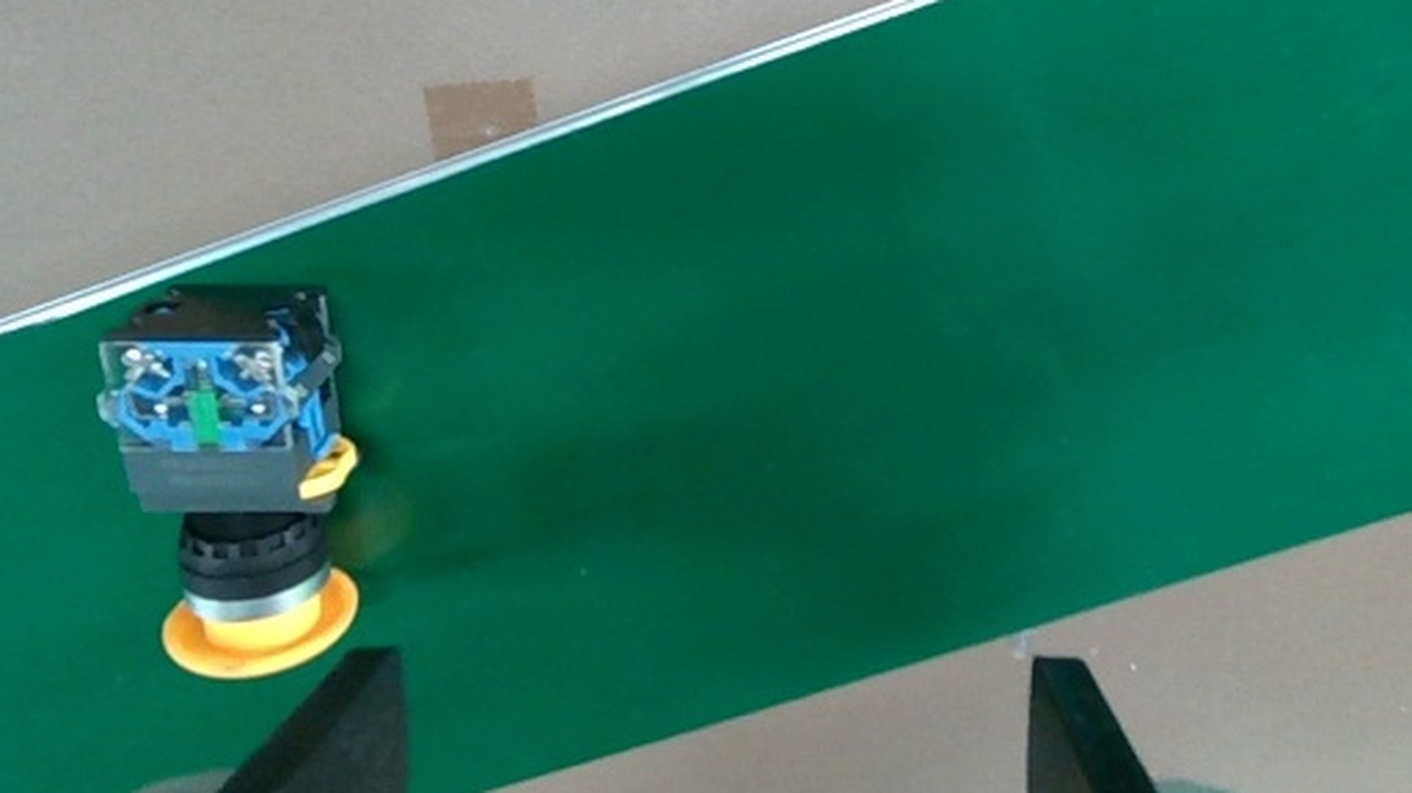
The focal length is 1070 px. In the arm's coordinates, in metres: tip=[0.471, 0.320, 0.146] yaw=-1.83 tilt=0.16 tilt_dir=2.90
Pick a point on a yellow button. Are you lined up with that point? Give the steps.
Yellow button: at (221, 458)
Spot straight below the gripper: (744, 464)
Gap right in the picture ≈ -0.106 m
Gap up in the picture ≈ 0.012 m
Picture right, in the arm's axes = (cos(yaw), sin(yaw)) = (cos(-1.83), sin(-1.83)) = (-0.256, -0.967)
Picture up, in the arm's axes = (-sin(yaw), cos(yaw)) = (0.967, -0.256)
Move = gap right · picture right + gap up · picture up = -0.106 · (-0.256, -0.967) + 0.012 · (0.967, -0.256) = (0.039, 0.099) m
New position = tip + move = (0.471, 0.320) + (0.039, 0.099) = (0.510, 0.419) m
Distance to move = √(0.039² + 0.099²) = 0.106 m
Lined up (within 0.02 m)? 0.106 ≥ 0.02, so no
